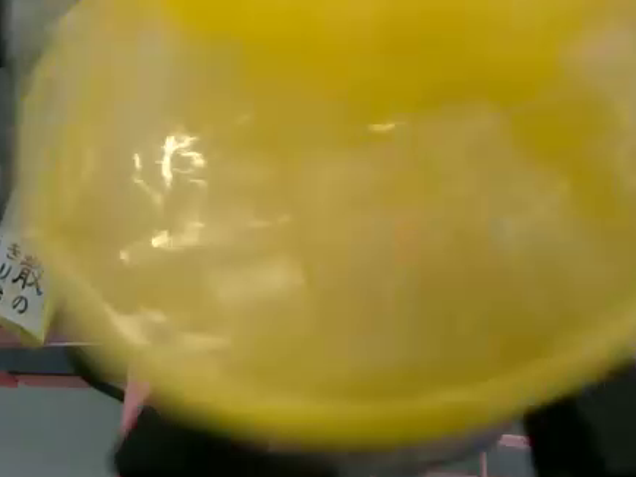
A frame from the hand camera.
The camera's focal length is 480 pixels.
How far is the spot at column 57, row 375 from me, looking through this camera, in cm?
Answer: The range from the camera to the spot at column 57, row 375 is 101.5 cm.
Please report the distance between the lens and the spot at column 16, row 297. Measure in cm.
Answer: In camera coordinates, the spot at column 16, row 297 has a depth of 46.0 cm.
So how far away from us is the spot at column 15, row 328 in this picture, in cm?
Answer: In camera coordinates, the spot at column 15, row 328 has a depth of 45.8 cm.
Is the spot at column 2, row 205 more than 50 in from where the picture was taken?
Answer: No
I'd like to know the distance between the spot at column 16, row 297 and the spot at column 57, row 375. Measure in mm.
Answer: The real-world distance between the spot at column 16, row 297 and the spot at column 57, row 375 is approximately 654 mm.
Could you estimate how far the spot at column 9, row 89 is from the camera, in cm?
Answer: The estimated depth of the spot at column 9, row 89 from the camera is 58.4 cm.
